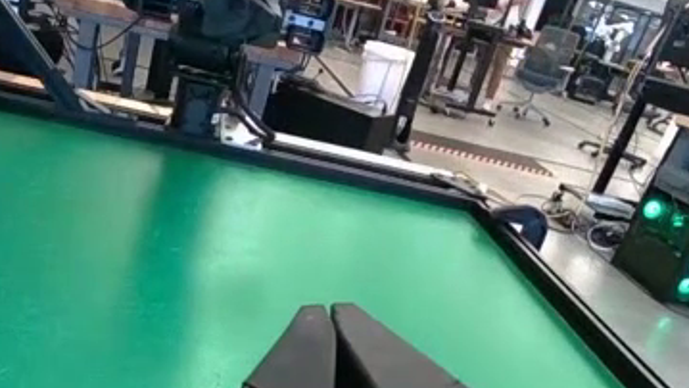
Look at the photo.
- depth of the point at (248, 218)
a) 14 centimeters
b) 29 centimeters
c) 58 centimeters
d) 7 centimeters
- c
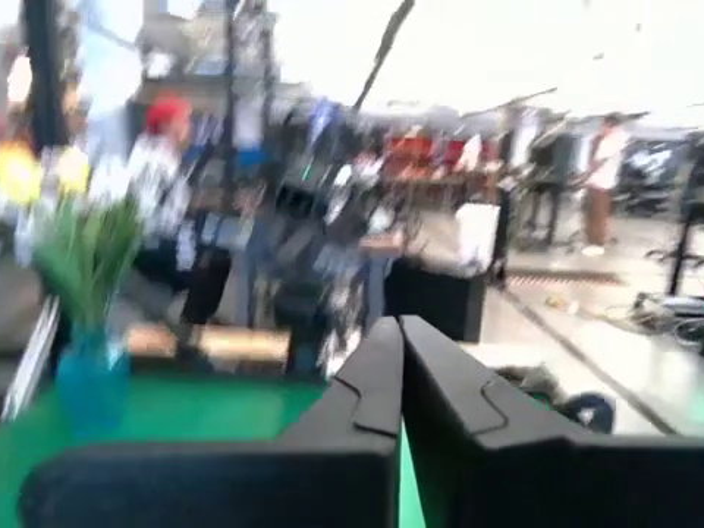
- depth of the point at (74, 223)
a) 76 centimeters
b) 51 centimeters
- b
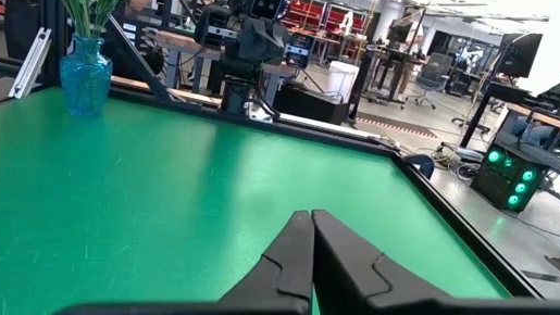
- depth of the point at (268, 240)
a) 18 centimeters
b) 38 centimeters
- b
